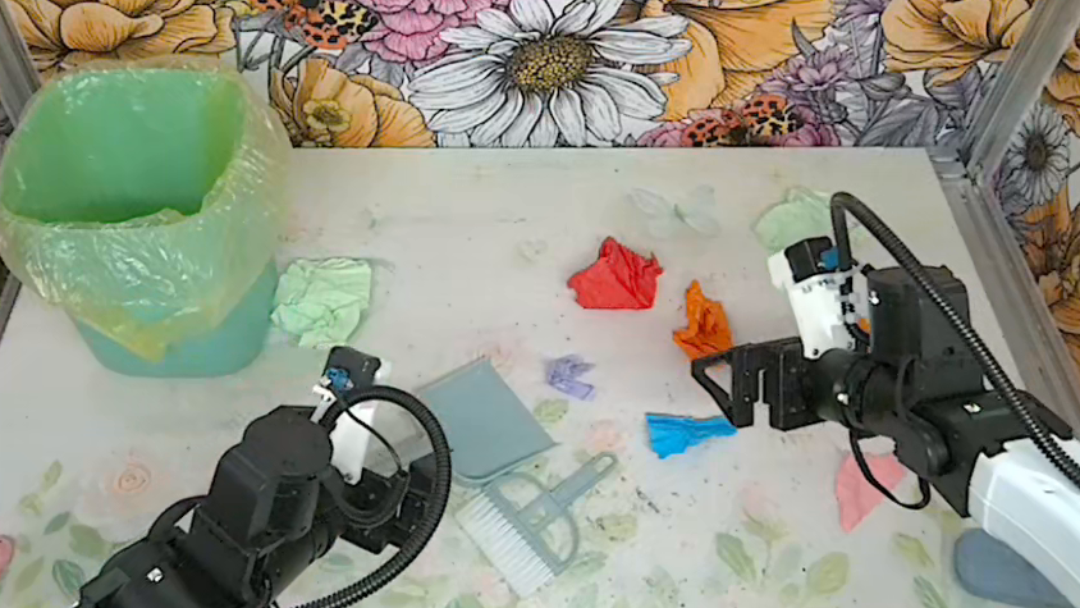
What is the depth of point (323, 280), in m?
1.075
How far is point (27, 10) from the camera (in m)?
1.092
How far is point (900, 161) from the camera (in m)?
1.259
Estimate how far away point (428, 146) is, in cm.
126.6
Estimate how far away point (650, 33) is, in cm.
113.5
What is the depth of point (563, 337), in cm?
105.8
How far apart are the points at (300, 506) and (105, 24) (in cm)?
73.6
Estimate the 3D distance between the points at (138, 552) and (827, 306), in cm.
53.0
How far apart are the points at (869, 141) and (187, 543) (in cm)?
101.8
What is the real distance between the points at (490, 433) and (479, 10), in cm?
47.2
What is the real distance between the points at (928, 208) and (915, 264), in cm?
67.9
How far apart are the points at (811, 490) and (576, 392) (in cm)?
24.9
